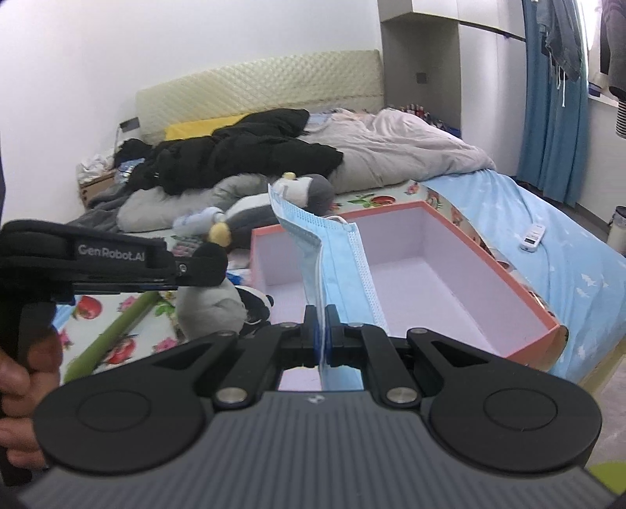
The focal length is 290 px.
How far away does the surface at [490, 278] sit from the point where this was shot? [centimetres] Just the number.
33.6
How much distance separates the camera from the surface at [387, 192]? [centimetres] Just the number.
84.5
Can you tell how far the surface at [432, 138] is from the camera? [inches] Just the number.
44.0
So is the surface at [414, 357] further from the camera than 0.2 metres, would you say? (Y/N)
N
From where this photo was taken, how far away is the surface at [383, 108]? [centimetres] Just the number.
203.0
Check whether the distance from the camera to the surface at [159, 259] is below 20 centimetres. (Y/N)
Y
